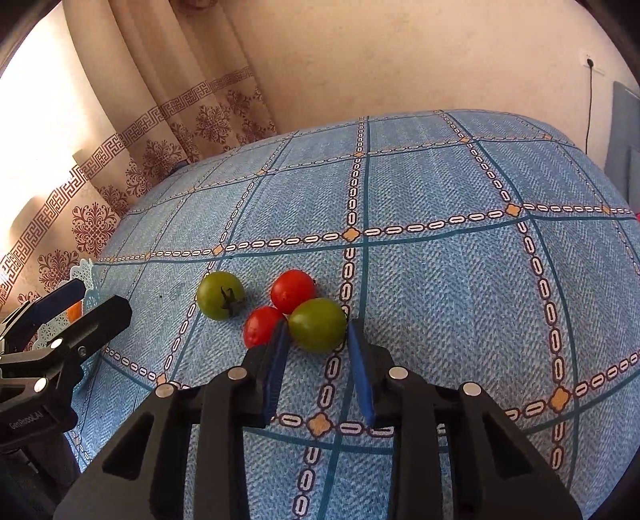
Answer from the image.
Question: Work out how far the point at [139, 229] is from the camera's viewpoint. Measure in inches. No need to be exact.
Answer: 13 in

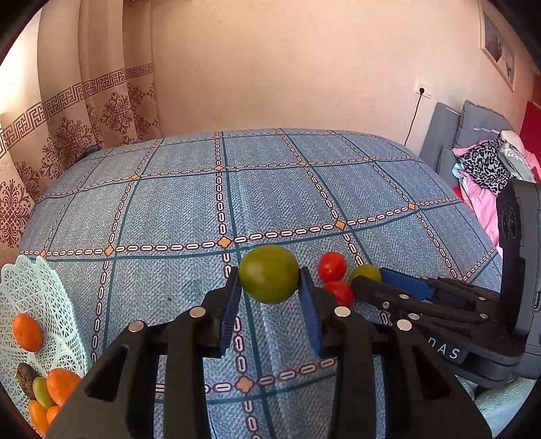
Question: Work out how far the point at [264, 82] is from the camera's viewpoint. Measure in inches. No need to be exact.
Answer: 32 in

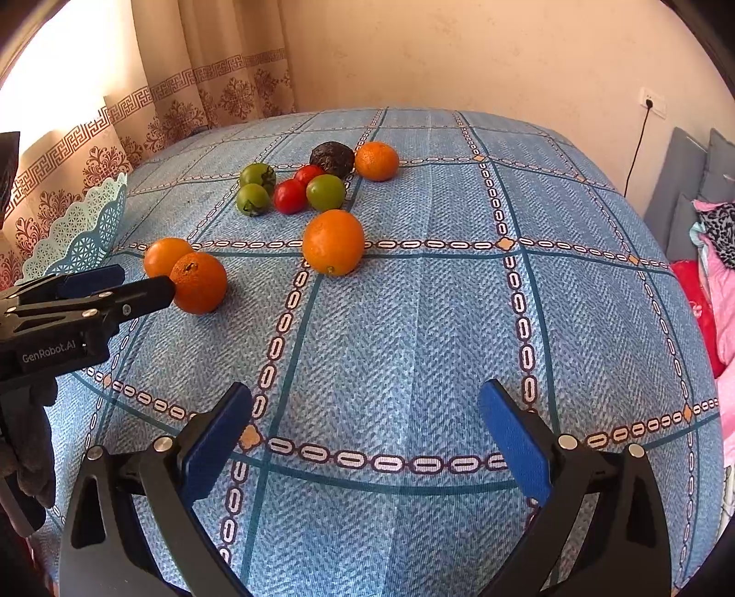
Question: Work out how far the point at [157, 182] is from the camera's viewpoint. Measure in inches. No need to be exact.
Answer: 12 in

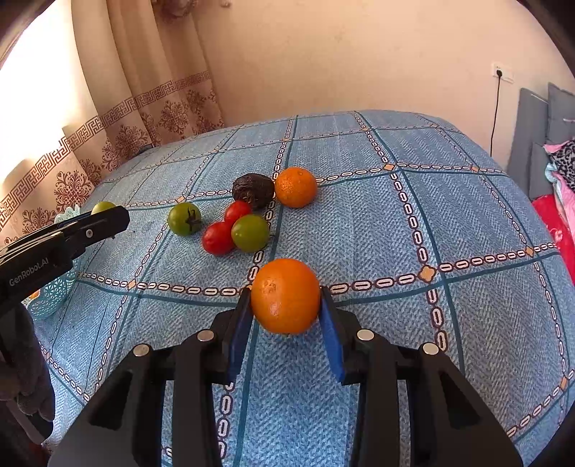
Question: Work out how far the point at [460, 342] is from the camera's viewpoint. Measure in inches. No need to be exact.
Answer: 3 in

